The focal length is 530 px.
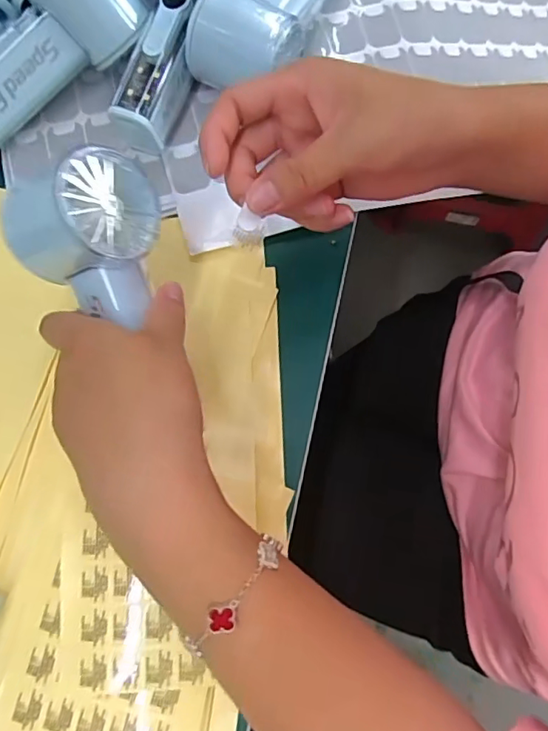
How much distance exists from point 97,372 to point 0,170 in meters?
0.23

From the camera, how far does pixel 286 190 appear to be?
0.24 meters

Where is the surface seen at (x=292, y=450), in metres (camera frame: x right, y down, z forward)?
(0.012, 0.051, 0.321)

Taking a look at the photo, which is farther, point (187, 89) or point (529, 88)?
point (187, 89)

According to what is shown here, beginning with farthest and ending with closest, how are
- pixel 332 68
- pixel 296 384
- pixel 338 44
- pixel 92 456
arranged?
1. pixel 338 44
2. pixel 296 384
3. pixel 332 68
4. pixel 92 456

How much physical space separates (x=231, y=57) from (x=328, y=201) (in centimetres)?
14.3

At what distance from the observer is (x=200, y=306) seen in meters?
0.34

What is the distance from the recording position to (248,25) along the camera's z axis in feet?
1.05

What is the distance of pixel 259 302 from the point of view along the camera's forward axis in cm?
33.8

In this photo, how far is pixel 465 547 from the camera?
39.8 cm

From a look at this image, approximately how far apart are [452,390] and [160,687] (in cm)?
28.3

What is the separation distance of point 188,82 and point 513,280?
282mm

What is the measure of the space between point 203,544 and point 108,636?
14.0 cm

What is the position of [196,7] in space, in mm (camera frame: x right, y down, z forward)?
(-46, -217, 322)

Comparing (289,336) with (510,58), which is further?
(510,58)

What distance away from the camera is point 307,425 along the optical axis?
328 millimetres

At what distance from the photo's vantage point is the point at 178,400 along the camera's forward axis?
8.30 inches

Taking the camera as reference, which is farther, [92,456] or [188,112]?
[188,112]

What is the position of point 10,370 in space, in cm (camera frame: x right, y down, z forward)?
(-18.2, 0.3, 37.7)

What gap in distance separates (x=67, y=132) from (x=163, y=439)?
0.27 meters

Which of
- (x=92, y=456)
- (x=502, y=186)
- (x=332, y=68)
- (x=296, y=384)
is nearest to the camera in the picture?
(x=92, y=456)

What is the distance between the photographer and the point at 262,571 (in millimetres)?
192

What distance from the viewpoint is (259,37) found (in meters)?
0.32
